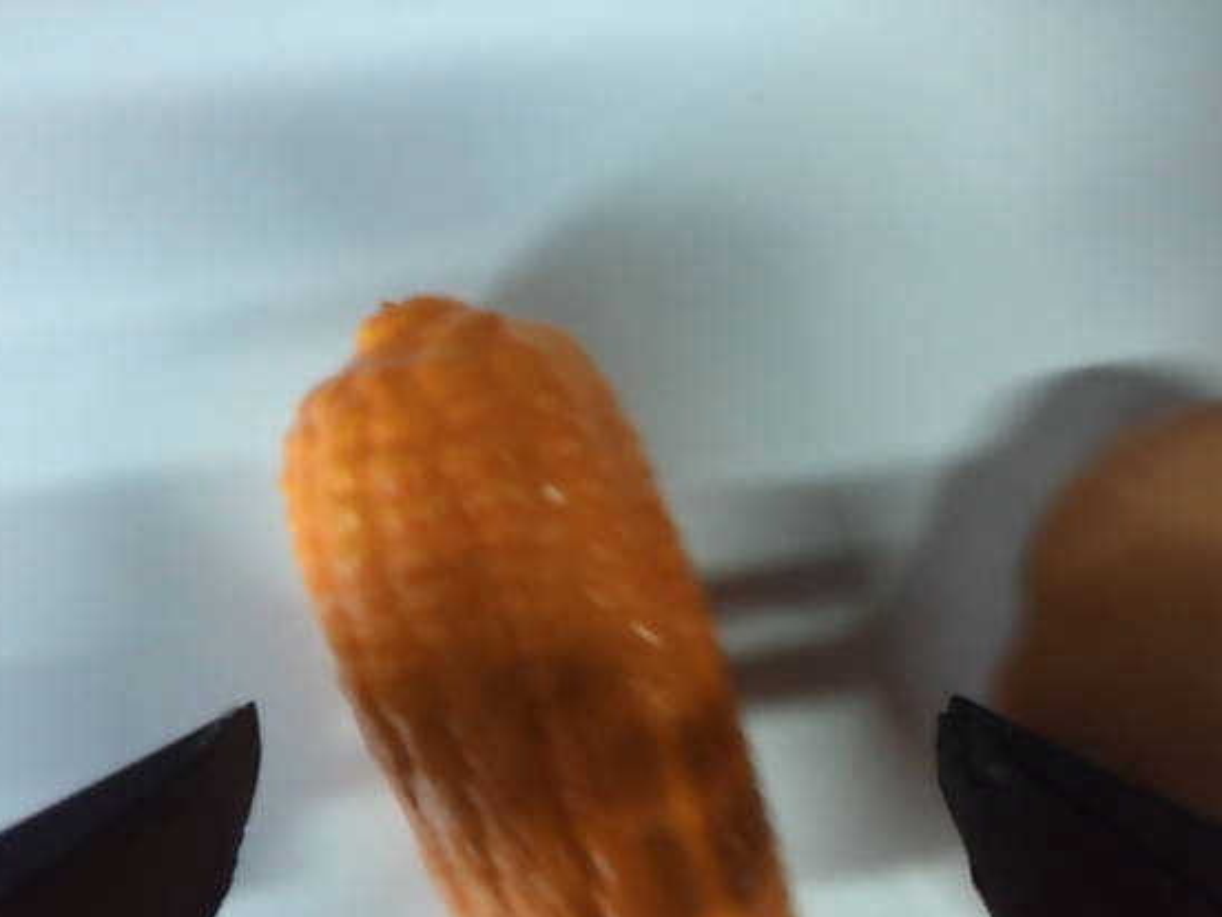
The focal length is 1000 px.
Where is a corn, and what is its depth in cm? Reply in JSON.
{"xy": [545, 709], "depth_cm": 11.0}
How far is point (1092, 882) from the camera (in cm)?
10.0
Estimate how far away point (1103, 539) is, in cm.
14.0
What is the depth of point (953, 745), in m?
0.129
